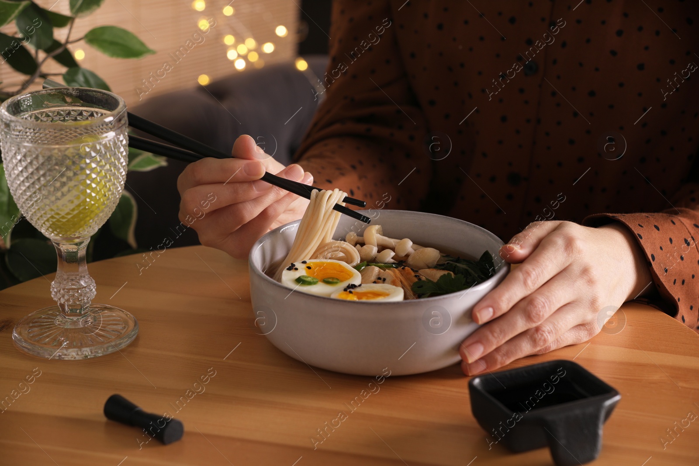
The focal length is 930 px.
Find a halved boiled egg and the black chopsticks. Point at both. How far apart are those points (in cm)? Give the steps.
Halved boiled egg: pixel (320, 276), depth ≈ 60.6 cm
Black chopsticks: pixel (200, 151), depth ≈ 64.8 cm
Difference in the image plane ≈ 12.0 cm
Depth difference = 64.8 − 60.6 = 4.2 cm
Total distance = √(difference in the image plane² + depth difference²) = √(12.0² + 4.2²) = 12.7 cm
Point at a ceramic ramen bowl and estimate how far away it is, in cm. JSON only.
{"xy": [364, 319], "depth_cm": 53.5}
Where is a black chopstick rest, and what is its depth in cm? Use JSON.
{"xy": [143, 420], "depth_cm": 51.5}
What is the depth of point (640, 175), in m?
0.821
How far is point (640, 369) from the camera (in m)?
0.587
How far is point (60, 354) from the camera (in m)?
0.582
